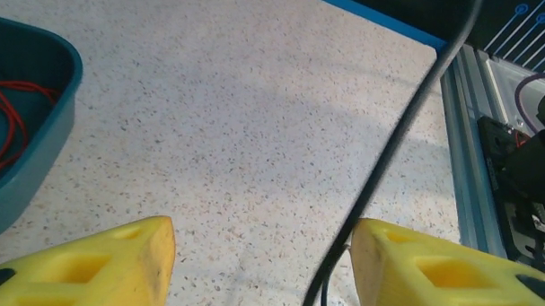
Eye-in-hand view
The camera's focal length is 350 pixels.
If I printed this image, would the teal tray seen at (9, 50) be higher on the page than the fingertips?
Yes
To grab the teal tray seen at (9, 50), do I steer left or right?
Left
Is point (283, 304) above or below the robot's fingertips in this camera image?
Below
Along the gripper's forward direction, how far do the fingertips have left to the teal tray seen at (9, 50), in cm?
19.2 cm
